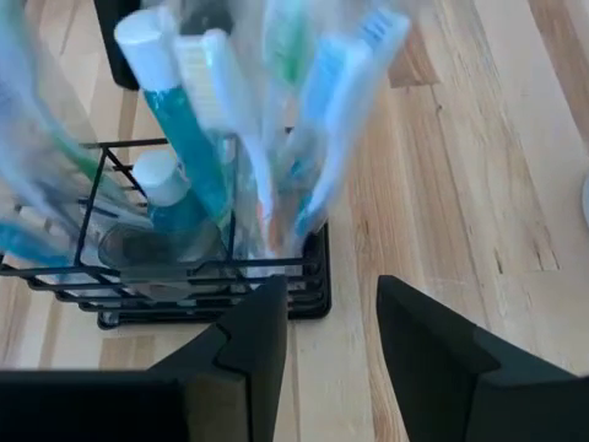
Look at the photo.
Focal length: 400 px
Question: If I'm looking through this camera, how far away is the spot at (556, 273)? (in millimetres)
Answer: 257 mm

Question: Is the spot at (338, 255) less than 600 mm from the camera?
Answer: yes

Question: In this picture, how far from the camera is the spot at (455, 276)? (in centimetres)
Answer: 26.3 cm

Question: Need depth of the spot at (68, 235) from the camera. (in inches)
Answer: 7.2 in

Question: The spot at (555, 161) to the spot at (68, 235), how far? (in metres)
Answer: 0.316 m

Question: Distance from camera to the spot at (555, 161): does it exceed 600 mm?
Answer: no

